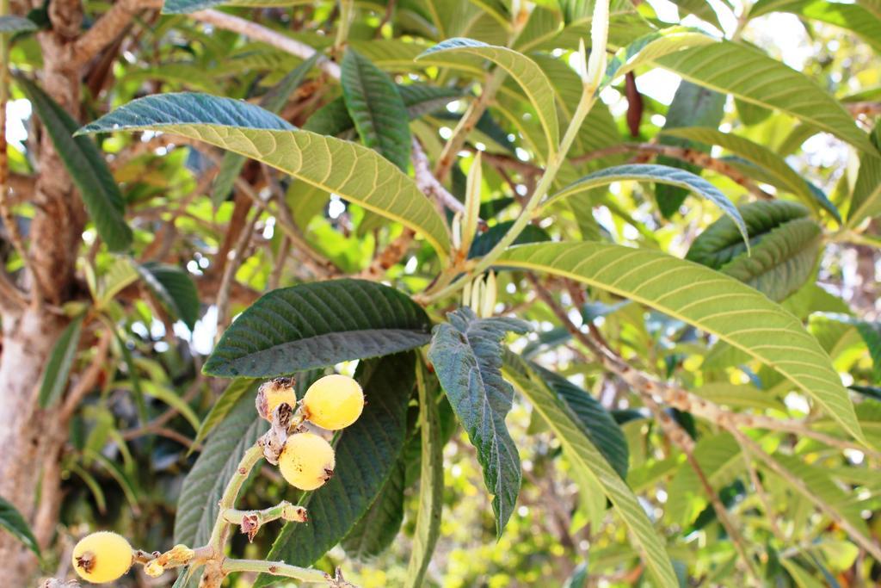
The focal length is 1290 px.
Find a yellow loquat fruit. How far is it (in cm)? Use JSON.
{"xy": [306, 461], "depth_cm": 62.1}
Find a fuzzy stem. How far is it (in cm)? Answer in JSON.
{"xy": [277, 570], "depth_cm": 64.7}
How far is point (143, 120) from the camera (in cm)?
76.4
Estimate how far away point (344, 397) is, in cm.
63.5
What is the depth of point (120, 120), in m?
0.762
